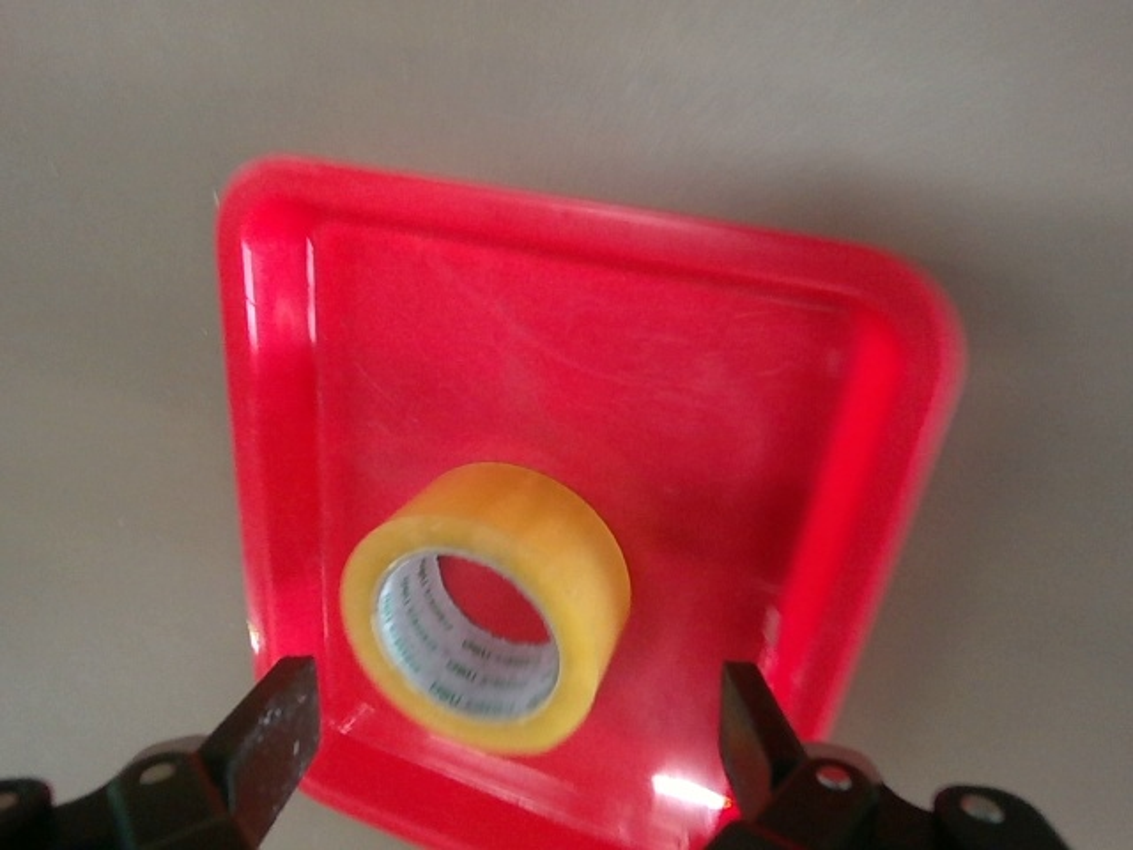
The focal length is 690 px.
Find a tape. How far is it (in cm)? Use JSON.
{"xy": [540, 532], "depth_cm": 26.2}
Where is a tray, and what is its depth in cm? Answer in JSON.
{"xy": [585, 355], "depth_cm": 26.8}
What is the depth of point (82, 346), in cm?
35.4
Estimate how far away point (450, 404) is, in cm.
29.5
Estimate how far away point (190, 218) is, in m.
0.30
